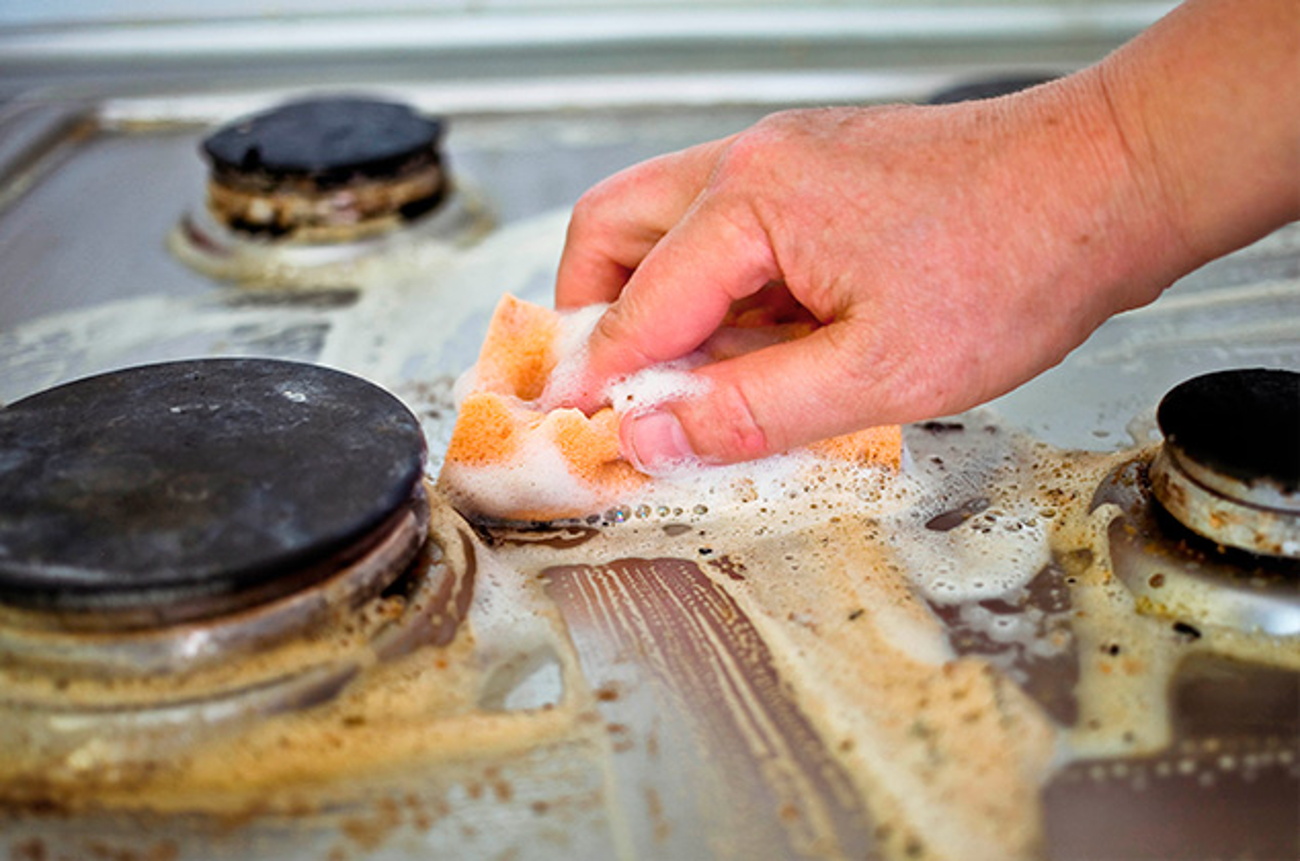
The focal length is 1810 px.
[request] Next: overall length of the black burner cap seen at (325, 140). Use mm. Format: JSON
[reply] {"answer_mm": 78}
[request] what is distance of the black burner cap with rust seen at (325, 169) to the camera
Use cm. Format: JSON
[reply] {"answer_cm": 57.6}
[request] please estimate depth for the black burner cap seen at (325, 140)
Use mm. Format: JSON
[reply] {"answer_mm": 593}
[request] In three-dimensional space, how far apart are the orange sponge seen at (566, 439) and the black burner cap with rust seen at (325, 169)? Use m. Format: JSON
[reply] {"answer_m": 0.197}
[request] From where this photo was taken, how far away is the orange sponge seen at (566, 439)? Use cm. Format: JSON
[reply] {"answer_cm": 42.0}
